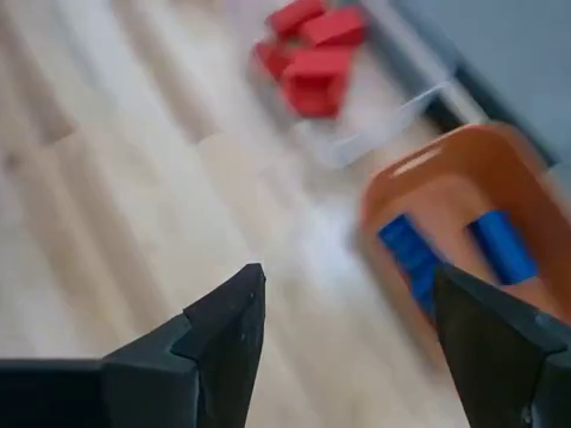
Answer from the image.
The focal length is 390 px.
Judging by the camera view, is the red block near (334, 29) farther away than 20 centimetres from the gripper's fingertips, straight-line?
Yes.
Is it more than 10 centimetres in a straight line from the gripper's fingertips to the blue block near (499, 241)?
Yes.
